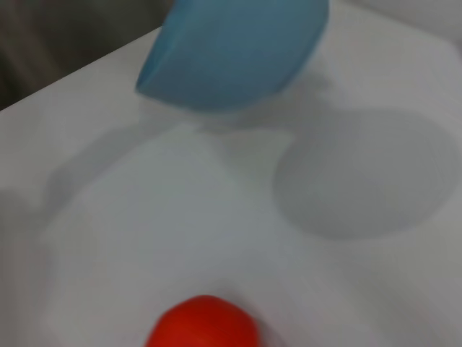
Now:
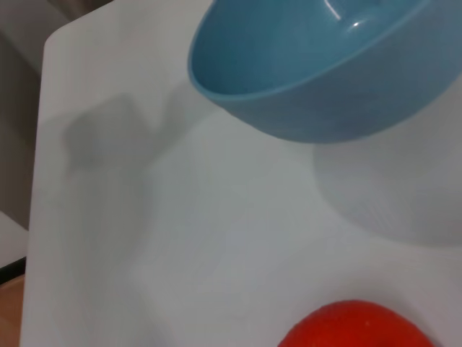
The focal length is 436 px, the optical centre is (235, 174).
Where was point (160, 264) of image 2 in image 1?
[59, 312]
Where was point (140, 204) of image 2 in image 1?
[39, 271]
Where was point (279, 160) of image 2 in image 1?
[149, 217]
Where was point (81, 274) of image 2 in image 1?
out of view
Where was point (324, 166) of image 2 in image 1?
[180, 216]
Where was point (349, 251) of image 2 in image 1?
[198, 271]
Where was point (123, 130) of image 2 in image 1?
[20, 215]
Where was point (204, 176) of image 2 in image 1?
[91, 239]
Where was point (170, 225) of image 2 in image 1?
[65, 281]
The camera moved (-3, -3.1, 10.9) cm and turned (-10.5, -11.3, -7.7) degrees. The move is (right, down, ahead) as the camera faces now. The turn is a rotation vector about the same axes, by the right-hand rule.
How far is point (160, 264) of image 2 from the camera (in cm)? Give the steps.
In image 1: (59, 312)
Lens distortion: small
With the camera's turn undone = (59, 312) rotated by (10.5, 11.3, 7.7) degrees = (147, 206)
Parallax in y = 206 - 264 = -58 px
Pixels from centre = 206 - 174 = 32 px
Depth = (focal length × move down - pixels from centre × move ahead) / parallax = (436 × (-3.1) - 32 × 10.9) / (-58) = (-1351.6 - 348.8) / (-58) = -1700.4 / (-58) = 29.3 cm
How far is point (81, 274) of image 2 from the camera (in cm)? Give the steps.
In image 1: out of view, so can't triangulate
Depth ≈ 30.7 cm
